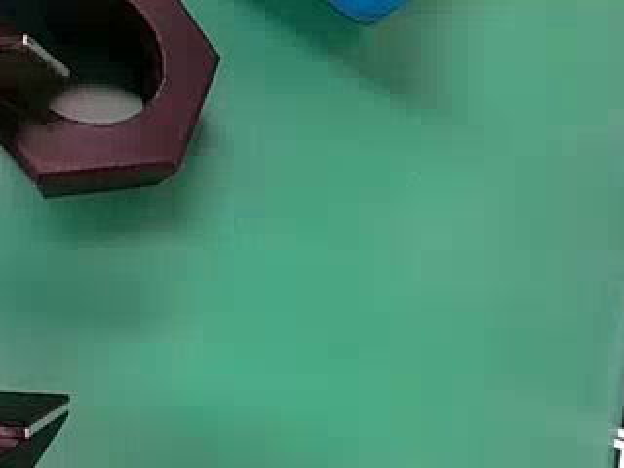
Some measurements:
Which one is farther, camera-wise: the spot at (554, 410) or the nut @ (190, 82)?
spot at (554, 410)

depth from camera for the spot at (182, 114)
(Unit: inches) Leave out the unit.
6.2

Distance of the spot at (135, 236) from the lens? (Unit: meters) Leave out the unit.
0.191

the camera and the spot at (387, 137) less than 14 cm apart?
no

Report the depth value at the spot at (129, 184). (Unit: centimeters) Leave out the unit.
17.1

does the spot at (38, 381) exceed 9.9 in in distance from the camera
no

